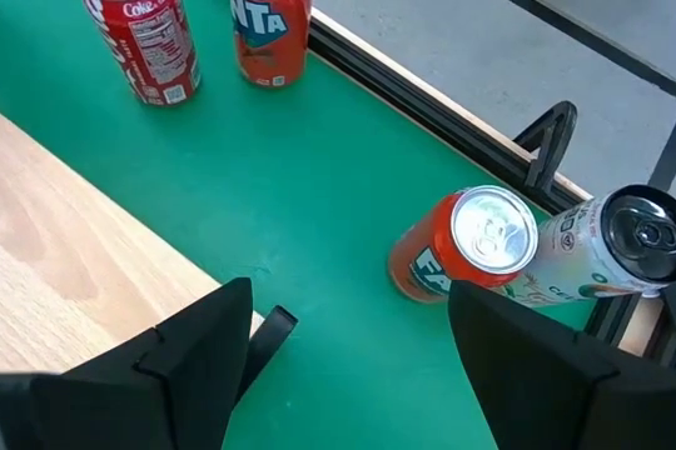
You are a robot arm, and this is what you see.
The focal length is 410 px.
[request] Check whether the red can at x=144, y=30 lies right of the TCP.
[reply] no
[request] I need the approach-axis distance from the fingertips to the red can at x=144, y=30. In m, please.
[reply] 0.216 meters
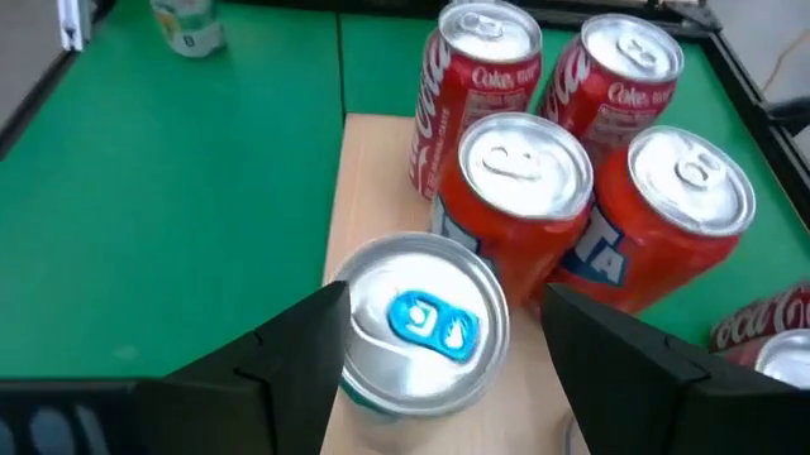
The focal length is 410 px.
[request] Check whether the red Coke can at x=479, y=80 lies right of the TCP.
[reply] yes
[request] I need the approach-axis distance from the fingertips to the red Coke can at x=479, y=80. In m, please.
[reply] 0.121 meters
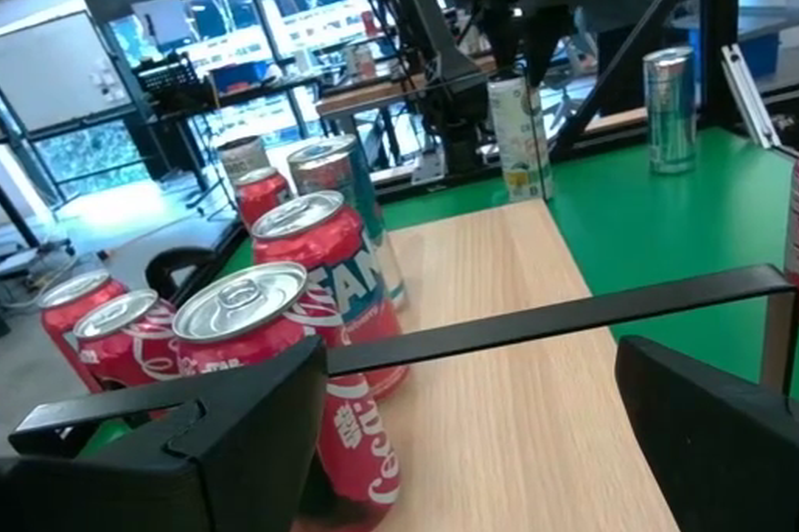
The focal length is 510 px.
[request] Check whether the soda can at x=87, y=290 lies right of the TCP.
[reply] no
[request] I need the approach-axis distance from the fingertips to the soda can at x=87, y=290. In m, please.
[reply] 0.267 meters
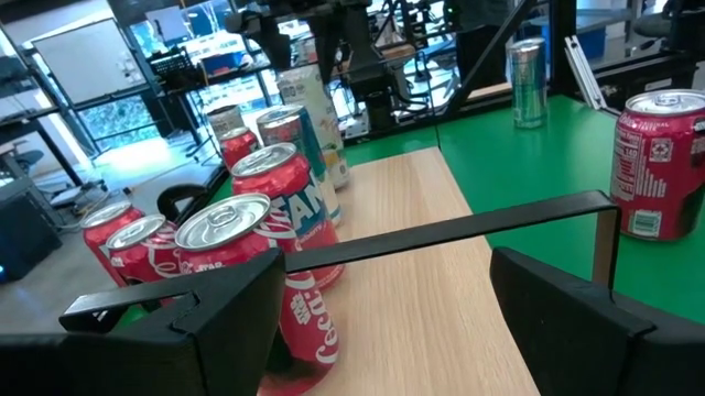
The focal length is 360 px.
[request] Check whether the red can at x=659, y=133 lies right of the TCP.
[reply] yes
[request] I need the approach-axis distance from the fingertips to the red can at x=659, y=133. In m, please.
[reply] 0.186 meters
